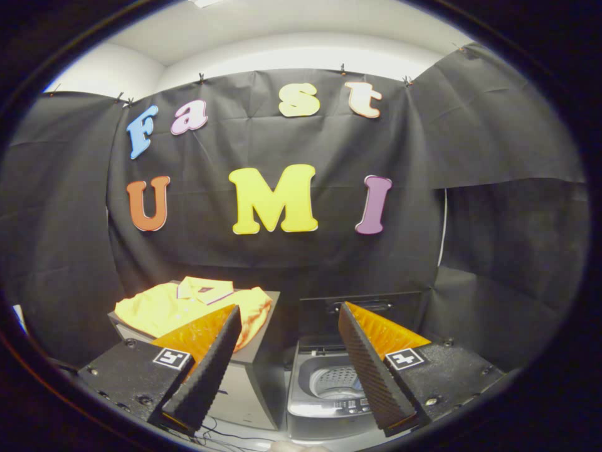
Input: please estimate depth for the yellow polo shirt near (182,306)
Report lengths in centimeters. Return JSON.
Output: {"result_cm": 35.3}
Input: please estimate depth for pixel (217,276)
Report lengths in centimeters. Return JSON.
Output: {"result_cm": 88.3}
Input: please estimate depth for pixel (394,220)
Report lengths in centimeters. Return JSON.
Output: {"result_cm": 84.2}
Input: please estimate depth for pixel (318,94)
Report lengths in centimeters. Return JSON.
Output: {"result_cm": 76.0}
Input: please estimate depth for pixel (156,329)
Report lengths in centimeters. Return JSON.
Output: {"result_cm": 26.7}
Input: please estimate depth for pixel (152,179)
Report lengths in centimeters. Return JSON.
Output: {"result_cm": 80.8}
